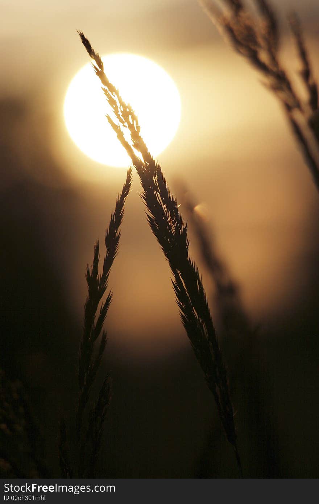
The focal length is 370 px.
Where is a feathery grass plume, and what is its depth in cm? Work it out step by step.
Location: (172, 246)
Endpoints: (78, 32), (239, 467)
Size in pixels = √((239 − 78)² + (467 − 32)²) = 464 px
Physical size ≈ 17.0 cm
Distance from the camera = focal length × physical size ÷ size in pixels = 370 × 17.0 ÷ 464 = 13.6 cm
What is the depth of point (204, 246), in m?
0.170
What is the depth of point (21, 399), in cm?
16.5
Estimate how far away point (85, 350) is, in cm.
15.1
